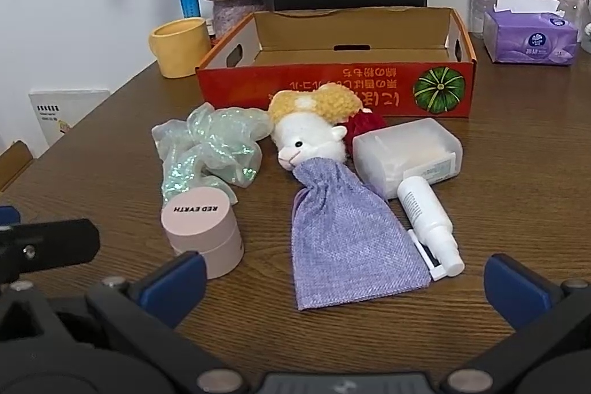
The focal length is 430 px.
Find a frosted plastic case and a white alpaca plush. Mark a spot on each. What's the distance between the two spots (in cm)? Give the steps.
Frosted plastic case: at (424, 148), depth ≈ 37.6 cm
White alpaca plush: at (303, 136), depth ≈ 39.1 cm
Offset in the image plane ≈ 10.9 cm
Depth offset = 39.1 − 37.6 = 1.5 cm
Total distance = √(offset in the image plane² + depth offset²) = √(10.9² + 1.5²) = 11.0 cm
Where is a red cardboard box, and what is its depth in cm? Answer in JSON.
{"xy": [344, 50], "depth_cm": 68.8}
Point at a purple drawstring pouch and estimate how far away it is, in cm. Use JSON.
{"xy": [353, 252], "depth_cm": 32.4}
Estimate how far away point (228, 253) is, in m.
0.31
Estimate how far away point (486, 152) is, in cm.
43.4
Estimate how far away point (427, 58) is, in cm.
64.8
